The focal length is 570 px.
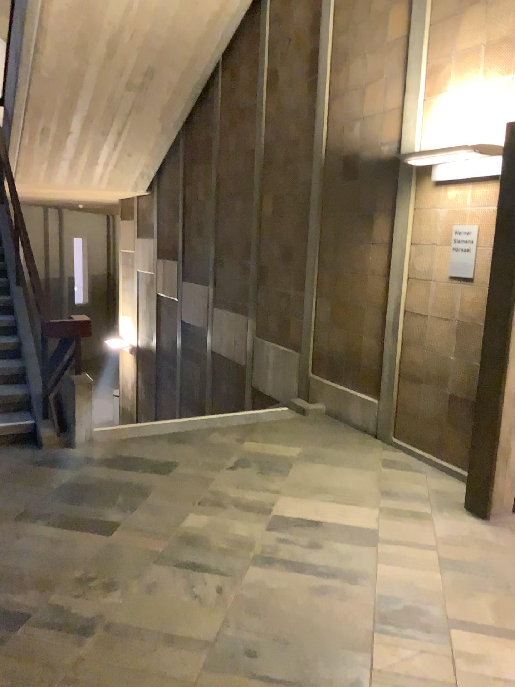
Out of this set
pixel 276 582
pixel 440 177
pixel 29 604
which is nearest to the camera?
pixel 29 604

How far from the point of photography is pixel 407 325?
4.34 meters

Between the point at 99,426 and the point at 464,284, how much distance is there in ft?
9.86

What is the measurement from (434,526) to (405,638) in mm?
1033

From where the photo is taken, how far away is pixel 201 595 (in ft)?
8.16

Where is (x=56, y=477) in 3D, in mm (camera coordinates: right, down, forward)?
(-1268, 898, 3619)

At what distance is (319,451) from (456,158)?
89.3 inches

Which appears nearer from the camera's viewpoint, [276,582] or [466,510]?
[276,582]

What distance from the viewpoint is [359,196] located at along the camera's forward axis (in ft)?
15.6

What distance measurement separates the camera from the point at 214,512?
3.25 m

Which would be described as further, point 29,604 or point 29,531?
point 29,531

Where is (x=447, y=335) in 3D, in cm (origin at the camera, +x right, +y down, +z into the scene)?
(134, 0, 399)

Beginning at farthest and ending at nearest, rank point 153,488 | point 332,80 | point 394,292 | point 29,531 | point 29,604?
1. point 332,80
2. point 394,292
3. point 153,488
4. point 29,531
5. point 29,604

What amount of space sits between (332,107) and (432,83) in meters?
1.11

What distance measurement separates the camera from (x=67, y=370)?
427 cm

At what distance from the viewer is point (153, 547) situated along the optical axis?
2.85 meters

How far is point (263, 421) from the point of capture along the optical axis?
4.94 metres

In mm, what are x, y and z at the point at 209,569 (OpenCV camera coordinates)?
(-223, 1098, 2693)

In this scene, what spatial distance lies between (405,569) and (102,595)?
1.42 metres

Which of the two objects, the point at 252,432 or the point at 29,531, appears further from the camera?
the point at 252,432

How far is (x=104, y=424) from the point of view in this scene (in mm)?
4750

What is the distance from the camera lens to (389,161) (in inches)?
174

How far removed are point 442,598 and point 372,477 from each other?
1.31 metres
